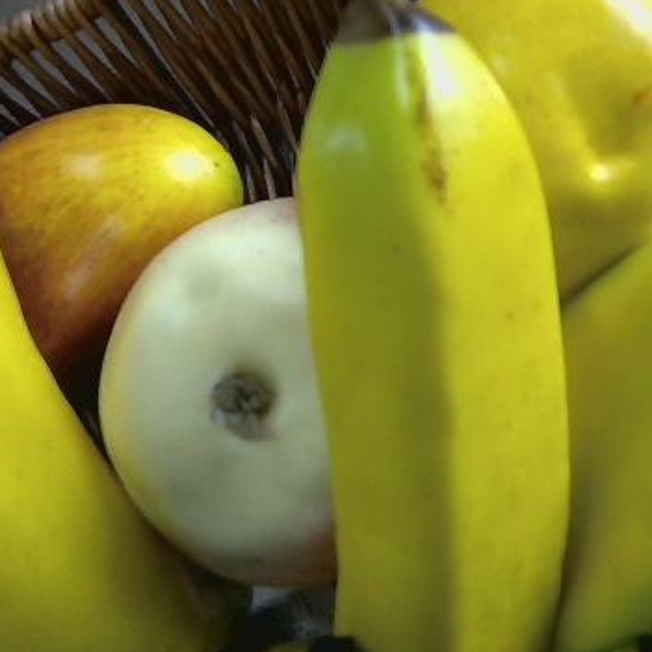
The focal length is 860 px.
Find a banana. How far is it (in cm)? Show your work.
Position in the image: (437, 335)
Opposite edges: (313, 335), (557, 314)
Size in the image = √((557 - 313)² + (335 - 314)²) = 245 px
True size ≈ 3.4 cm
Distance = focal length × true size / size in the image = 860 × 3.4 / 245 = 11.9 cm
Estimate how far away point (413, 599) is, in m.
0.118
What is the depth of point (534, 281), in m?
0.118
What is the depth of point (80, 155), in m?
0.195
